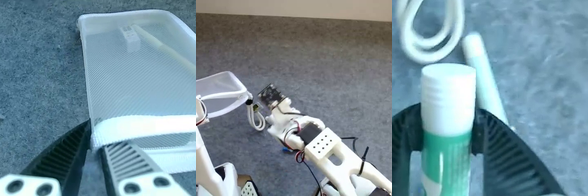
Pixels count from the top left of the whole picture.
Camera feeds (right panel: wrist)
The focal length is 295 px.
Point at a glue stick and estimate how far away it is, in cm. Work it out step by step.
Position in the image: (447, 151)
Opposite edges: (423, 138), (471, 138)
Apparent size = 471 − 423 = 48 px
Real size ≈ 1.9 cm
Distance from the camera = focal length × real size / apparent size = 295 × 1.9 / 48 = 11.7 cm
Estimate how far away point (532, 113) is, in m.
0.183
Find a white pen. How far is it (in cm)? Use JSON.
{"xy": [484, 82], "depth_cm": 17.7}
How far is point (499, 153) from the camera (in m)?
0.099
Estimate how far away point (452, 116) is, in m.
0.112
